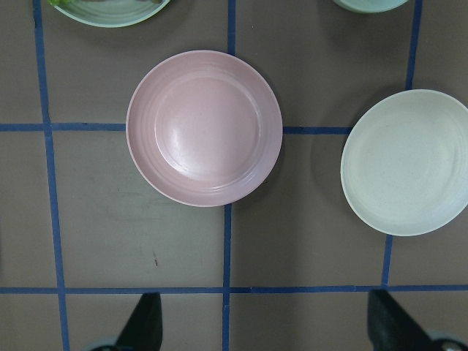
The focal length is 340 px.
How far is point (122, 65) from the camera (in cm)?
44.3
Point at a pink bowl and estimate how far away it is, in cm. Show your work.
Location: (205, 126)
Edges: (204, 50), (204, 206)
Apparent span = 206 - 50 = 156 px
True span: about 20.3 cm
Depth = focal length * true span / apparent span = 340 * 20.3 / 156 = 44.2 cm
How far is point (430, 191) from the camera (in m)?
0.488
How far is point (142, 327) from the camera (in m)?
0.120
